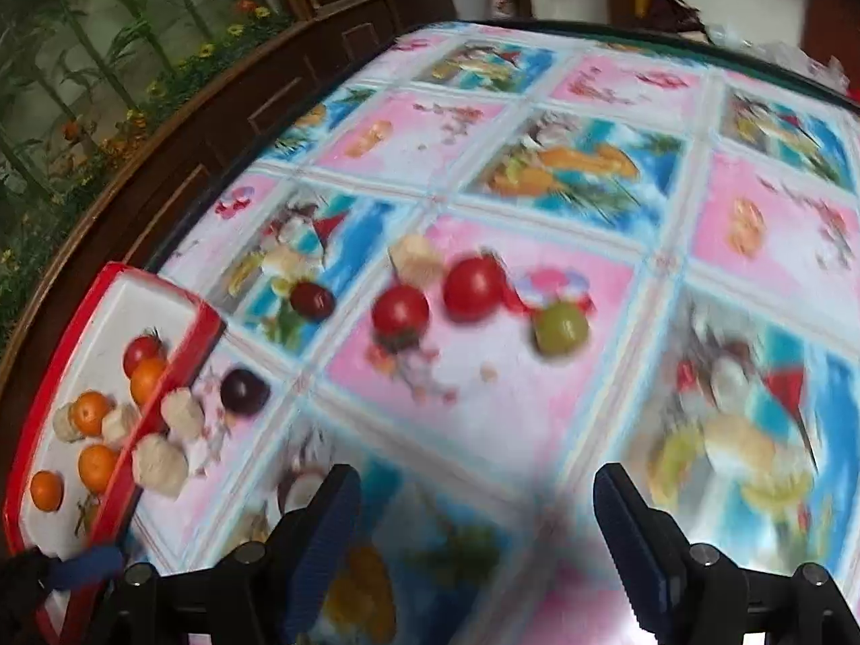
**Question:** Does the dark red tomato seen at (473, 288) measure more than 60 mm in width? Answer yes or no.
**Answer:** No

**Question:** With respect to the dark red tomato seen at (473, 288), what is the relative position of the dark round fruit seen at (245, 391) along the camera's left/right, up/down and forward/back axes?
**Answer:** Left 118 mm; down 48 mm; forward 10 mm

